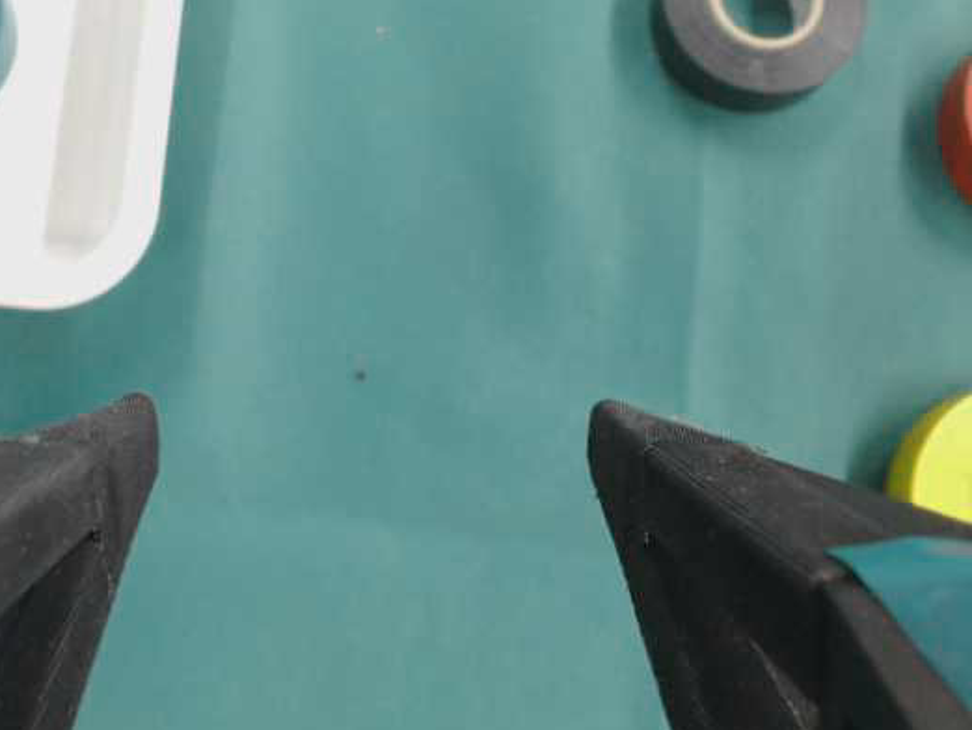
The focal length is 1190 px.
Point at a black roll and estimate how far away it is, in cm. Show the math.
Position in the image: (742, 71)
Opposite edges: (654, 23), (864, 23)
Size in pixels = 864 - 654 = 210 px
Physical size ≈ 6.7 cm
Depth = focal length * physical size / size in pixels = 1190 * 6.7 / 210 = 38.0 cm
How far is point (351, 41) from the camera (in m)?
0.393
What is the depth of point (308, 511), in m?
0.370
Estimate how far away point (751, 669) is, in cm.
12.9
